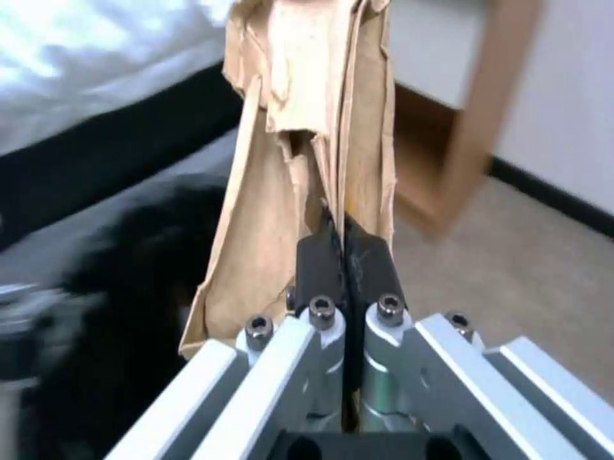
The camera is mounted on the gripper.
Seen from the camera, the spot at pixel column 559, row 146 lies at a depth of 78 cm.
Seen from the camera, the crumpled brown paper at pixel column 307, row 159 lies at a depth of 15 cm.
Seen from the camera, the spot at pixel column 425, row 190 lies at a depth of 80 cm.
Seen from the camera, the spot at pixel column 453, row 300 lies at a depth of 69 cm.
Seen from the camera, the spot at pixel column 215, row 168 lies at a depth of 70 cm.
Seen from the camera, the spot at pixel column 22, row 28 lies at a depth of 42 cm.
